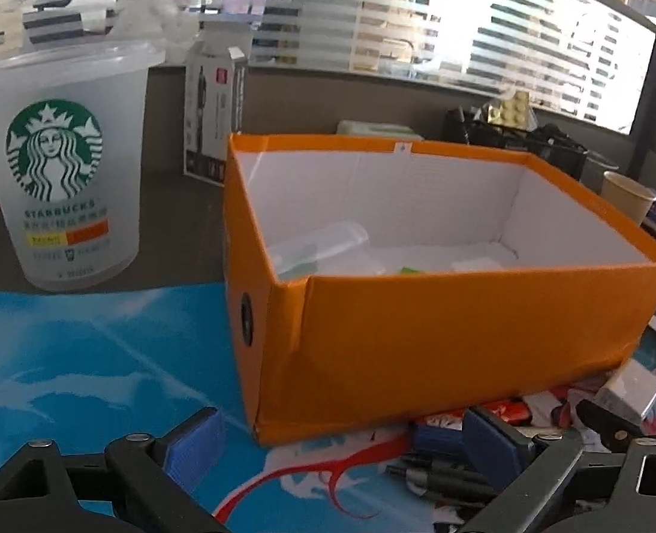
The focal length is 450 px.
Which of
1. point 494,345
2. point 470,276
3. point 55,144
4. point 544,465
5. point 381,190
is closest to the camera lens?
point 544,465

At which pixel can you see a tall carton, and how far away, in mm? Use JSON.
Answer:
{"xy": [215, 116], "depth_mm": 449}

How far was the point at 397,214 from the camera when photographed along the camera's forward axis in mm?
395

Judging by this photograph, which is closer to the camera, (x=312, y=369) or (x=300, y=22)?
(x=312, y=369)

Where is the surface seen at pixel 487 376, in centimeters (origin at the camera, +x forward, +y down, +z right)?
(22.9, 6.0, 8.8)

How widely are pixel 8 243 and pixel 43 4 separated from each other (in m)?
0.287

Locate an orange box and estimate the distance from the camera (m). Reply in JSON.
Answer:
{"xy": [440, 334], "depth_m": 0.199}

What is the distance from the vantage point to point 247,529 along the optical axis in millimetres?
176

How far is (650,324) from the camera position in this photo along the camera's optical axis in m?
0.361

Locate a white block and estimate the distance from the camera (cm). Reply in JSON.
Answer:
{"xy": [632, 391], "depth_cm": 24.6}

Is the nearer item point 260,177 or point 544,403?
point 544,403

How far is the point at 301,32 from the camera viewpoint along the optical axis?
1.567ft

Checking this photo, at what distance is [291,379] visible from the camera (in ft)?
0.629

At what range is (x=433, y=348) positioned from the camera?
20.3 cm

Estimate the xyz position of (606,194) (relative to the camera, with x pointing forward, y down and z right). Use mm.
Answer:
(468, -95, 339)

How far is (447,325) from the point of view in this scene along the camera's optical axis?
19.8 cm

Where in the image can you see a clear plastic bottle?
[320,247]

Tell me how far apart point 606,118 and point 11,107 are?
0.780 meters

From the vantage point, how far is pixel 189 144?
0.489 meters

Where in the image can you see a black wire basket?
(524, 139)

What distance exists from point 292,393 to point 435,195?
0.258 metres

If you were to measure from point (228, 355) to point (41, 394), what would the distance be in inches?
4.82
